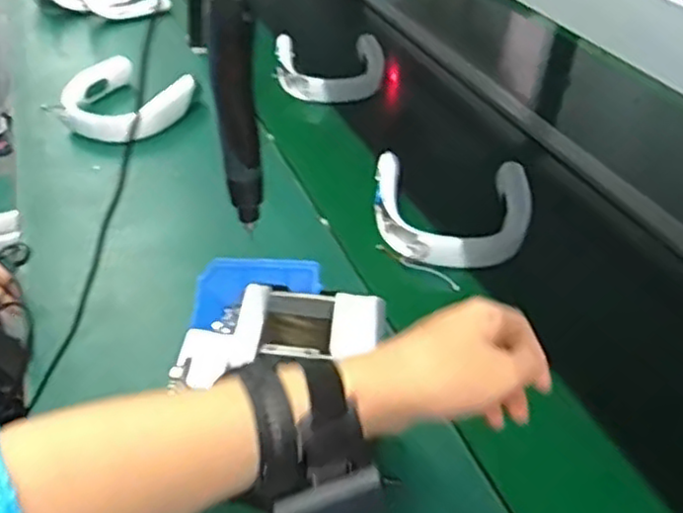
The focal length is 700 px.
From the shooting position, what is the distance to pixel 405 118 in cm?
251.7

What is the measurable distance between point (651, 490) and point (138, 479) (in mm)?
661

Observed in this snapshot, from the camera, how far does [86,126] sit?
44.19 inches

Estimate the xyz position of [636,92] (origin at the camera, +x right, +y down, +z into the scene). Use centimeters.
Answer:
(71.6, -40.4, 180.2)

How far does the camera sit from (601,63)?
1887 millimetres

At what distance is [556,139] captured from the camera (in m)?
2.034

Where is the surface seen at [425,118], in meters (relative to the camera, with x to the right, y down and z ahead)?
(0.285, -0.479, 2.456)

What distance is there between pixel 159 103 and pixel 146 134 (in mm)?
56

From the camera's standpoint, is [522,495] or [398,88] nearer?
[522,495]

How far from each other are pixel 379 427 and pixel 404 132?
2.153 m

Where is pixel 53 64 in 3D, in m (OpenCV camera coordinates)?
(-0.634, -0.422, 1.472)

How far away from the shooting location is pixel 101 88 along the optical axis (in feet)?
3.973

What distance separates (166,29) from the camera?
5.086 ft

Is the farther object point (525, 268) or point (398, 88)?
point (398, 88)

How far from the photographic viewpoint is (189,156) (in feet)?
3.686

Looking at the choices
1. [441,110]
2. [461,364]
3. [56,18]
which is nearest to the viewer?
[461,364]

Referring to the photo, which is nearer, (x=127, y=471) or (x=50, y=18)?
(x=127, y=471)

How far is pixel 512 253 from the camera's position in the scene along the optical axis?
0.928 meters

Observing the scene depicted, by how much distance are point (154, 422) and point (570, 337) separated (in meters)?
0.672

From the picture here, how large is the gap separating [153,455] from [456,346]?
0.195 metres

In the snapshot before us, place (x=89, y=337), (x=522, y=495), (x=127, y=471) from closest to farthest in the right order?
(x=127, y=471)
(x=89, y=337)
(x=522, y=495)

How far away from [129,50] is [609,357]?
1.191m

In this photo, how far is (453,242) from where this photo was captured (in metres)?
0.897
